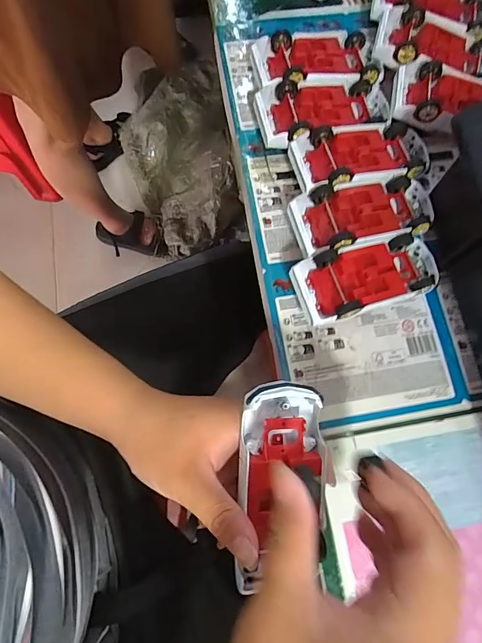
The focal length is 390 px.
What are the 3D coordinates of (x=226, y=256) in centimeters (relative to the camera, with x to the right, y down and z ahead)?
(-2.0, -9.0, 54.2)

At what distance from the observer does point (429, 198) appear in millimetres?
353

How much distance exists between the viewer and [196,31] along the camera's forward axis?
49.72 inches

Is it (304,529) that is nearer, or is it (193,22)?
(304,529)

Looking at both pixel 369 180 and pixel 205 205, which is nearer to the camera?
pixel 369 180

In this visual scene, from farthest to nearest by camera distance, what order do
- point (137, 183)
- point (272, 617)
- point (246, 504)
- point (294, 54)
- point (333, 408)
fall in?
point (137, 183)
point (294, 54)
point (333, 408)
point (246, 504)
point (272, 617)

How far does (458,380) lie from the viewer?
0.33 meters

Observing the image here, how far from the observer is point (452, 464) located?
31.2cm

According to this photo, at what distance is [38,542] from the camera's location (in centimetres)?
26.5

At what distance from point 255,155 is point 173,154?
77.3 cm

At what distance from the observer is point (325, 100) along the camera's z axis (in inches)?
13.93

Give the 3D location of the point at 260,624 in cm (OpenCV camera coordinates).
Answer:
(0.8, 12.8, 16.4)

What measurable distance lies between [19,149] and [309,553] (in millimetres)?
1113

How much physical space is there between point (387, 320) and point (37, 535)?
31.4 centimetres

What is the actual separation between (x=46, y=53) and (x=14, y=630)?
63.4 cm

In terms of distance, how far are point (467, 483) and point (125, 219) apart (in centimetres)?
91.0

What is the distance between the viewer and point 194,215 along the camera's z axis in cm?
101.0

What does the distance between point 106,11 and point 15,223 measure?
0.79 metres

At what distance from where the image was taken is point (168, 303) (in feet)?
1.79

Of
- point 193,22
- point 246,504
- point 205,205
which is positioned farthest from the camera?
point 193,22

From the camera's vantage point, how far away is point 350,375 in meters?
0.33

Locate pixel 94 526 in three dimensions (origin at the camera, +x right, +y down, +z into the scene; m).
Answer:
(-0.131, 0.183, 0.347)

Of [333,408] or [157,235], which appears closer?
[333,408]
